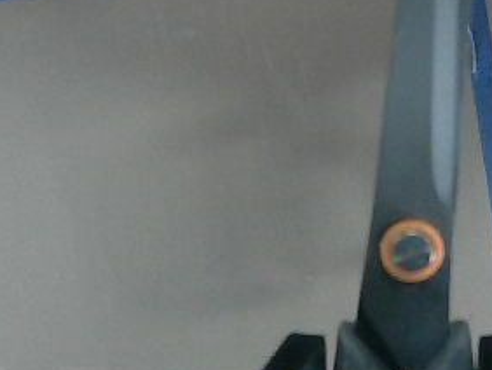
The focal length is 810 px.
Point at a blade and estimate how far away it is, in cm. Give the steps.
Location: (403, 316)
Edges: (393, 49), (464, 54)
Span in the image = √((464 − 393)² + (54 − 49)²) = 71 px
Real span ≈ 1.2 cm
Distance from the camera = focal length × real span / span in the image = 810 × 1.2 / 71 = 13.7 cm
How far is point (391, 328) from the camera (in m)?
0.14
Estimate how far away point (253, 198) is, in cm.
32.0
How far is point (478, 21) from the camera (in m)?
0.30
